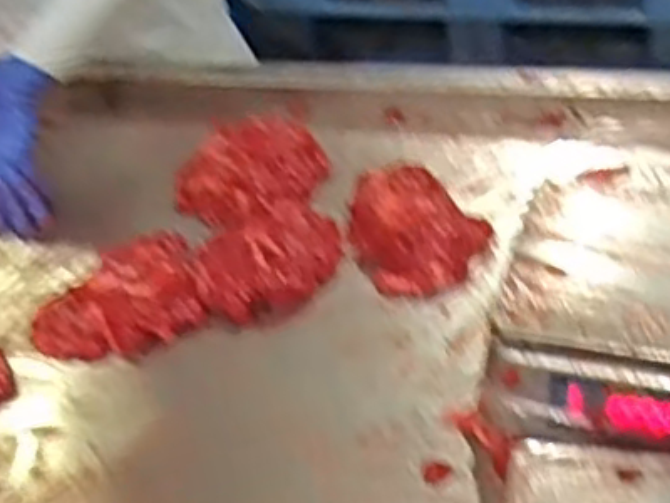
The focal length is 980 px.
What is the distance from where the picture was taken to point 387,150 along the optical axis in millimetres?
1054

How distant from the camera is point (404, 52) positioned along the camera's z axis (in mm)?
2431

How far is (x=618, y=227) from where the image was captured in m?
0.80

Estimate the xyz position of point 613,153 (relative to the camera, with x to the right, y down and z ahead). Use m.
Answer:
(0.300, -0.105, 1.039)

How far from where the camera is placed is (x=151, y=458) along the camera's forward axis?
82.5 cm

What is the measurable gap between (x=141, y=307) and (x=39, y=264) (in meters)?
0.15

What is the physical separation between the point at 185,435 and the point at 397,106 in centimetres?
45.1

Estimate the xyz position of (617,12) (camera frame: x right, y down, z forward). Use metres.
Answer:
(0.640, -0.539, 2.208)

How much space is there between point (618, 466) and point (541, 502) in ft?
0.18

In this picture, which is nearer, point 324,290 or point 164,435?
point 164,435

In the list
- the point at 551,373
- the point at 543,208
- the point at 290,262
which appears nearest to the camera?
the point at 551,373

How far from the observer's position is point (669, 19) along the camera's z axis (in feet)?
7.13

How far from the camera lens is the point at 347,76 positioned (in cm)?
110.6

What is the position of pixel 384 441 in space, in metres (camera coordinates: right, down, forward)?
(0.041, 0.156, 0.794)

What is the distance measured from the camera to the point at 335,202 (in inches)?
39.83

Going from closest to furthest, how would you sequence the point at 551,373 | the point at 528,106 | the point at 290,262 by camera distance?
1. the point at 551,373
2. the point at 290,262
3. the point at 528,106

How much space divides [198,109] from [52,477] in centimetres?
48.1

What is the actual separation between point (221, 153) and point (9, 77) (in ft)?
0.74

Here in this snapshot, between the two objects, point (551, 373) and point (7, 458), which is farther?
point (7, 458)

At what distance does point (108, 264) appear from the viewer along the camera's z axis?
38.02 inches

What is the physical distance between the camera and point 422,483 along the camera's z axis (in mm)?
757

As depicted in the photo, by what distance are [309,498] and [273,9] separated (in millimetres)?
1839

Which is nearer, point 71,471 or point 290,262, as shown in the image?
point 71,471
